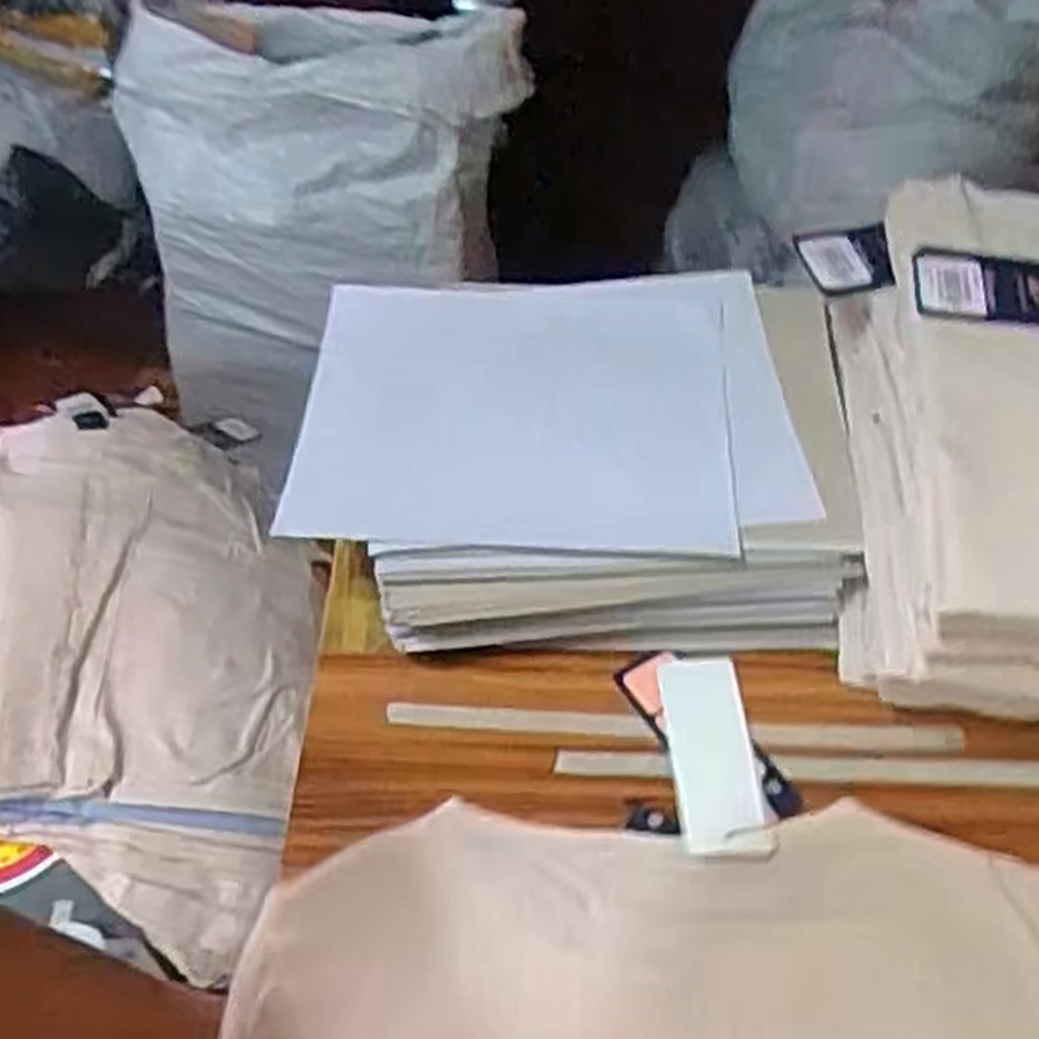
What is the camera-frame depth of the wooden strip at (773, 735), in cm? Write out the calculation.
Opposite edges: (387, 717), (967, 742)
Real span across the view ~ 32.3 cm
Span in the image = sqrt((967 - 387)**2 + (742 - 717)**2) = 581 px
Focal length ~ 1120 px
Distance = focal length * real span / span in the image = 1120 * 32.3 / 581 = 62.3 cm
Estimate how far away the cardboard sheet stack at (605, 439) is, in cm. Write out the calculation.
Opposite edges: (280, 495), (856, 484)
Real span across the view ~ 35.4 cm
Span in the image = sqrt((856 - 280)**2 + (495 - 484)**2) = 576 px
Distance = focal length * real span / span in the image = 1120 * 35.4 / 576 = 68.8 cm
